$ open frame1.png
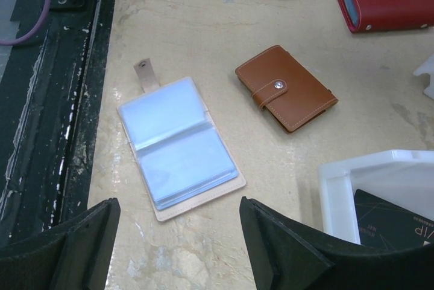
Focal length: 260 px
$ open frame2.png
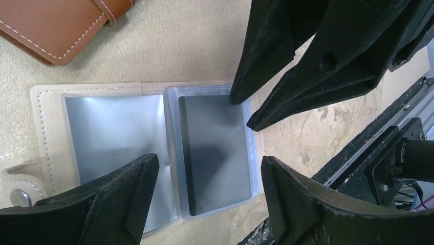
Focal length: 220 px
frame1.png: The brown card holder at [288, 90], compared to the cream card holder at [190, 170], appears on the right side in the image.
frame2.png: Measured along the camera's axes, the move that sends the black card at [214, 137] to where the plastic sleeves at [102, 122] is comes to 0.07 m to the left, 0.01 m up and 0.03 m back.
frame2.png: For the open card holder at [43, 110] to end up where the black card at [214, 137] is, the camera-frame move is 0.10 m to the right, 0.02 m down and 0.04 m forward.
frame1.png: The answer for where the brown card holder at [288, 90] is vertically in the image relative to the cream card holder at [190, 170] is up.
